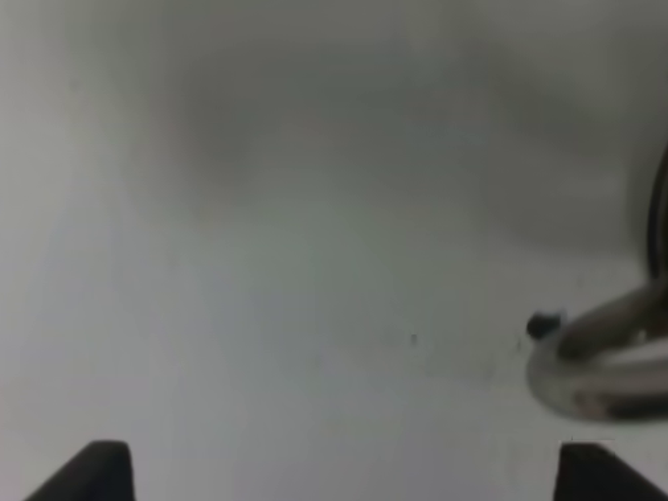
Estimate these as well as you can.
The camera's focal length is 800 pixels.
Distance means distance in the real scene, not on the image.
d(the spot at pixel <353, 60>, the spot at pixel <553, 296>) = 7.4 cm.
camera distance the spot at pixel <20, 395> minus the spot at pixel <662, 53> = 4.3 cm.
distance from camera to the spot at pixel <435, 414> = 19.7 cm.
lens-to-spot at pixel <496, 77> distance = 18.8 cm.
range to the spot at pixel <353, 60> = 19.6 cm.
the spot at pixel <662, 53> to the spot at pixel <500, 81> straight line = 3.5 cm.
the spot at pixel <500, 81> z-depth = 18.8 cm.
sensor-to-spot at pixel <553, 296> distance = 19.2 cm.
